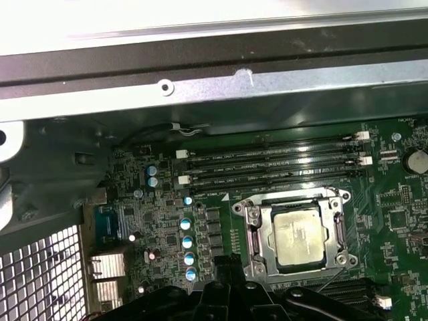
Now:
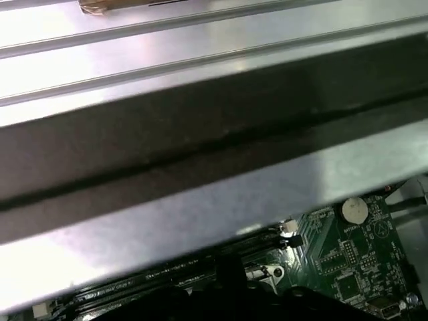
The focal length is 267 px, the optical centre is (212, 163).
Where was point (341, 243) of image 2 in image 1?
[400, 186]
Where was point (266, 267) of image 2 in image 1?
[338, 189]
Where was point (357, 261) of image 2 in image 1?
[410, 203]
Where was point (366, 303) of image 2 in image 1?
[409, 235]
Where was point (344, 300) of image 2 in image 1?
[392, 228]
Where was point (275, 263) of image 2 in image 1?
[345, 189]
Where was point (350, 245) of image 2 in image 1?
[407, 189]
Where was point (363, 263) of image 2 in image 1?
[414, 205]
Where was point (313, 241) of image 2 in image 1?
[378, 179]
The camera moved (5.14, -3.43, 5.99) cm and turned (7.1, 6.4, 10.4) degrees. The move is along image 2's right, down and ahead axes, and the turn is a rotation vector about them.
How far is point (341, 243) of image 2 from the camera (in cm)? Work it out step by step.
In image 1: (400, 186)
Lens distortion: small
With the camera's turn undone = (400, 186) rotated by (-7.1, -6.4, -10.4) degrees = (364, 187)
Parallax in y = 187 - 243 = -56 px
Pixels from centre = 187 - 163 = 24 px
Depth = (focal length × move down - pixels from centre × move ahead) / parallax = (267 × (-3.43) - 24 × 5.99) / (-56) = (-915.81 - 143.76) / (-56) = -1059.57 / (-56) = 18.9 cm
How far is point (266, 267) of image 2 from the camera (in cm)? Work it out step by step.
In image 1: (338, 189)
Lens distortion: small
With the camera's turn undone = (338, 189) rotated by (-7.1, -6.4, -10.4) degrees = (310, 201)
Parallax in y = 201 - 267 = -66 px
Pixels from centre = 201 - 163 = 38 px
Depth = (focal length × move down - pixels from centre × move ahead) / parallax = (267 × (-3.43) - 38 × 5.99) / (-66) = (-915.81 - 227.62) / (-66) = -1143.43 / (-66) = 17.3 cm
